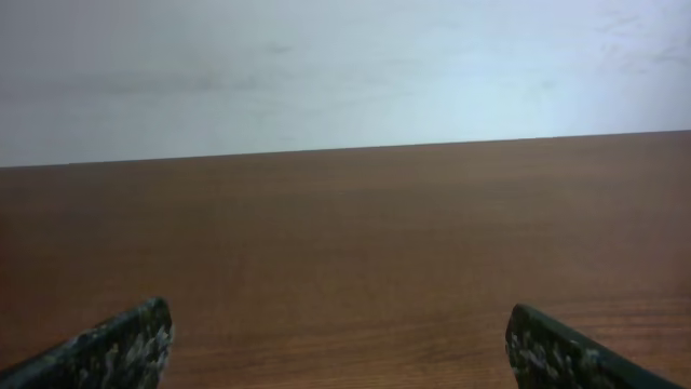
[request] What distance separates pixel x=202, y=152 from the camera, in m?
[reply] 0.628 meters.
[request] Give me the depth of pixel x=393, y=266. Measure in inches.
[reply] It's about 14.3 inches away.
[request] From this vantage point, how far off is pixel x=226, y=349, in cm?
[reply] That's 28.3 centimeters.
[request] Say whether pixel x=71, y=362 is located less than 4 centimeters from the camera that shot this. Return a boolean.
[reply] False
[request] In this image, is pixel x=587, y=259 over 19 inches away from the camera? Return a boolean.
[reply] False
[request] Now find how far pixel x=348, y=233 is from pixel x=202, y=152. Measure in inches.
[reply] About 14.1 inches, straight-line.
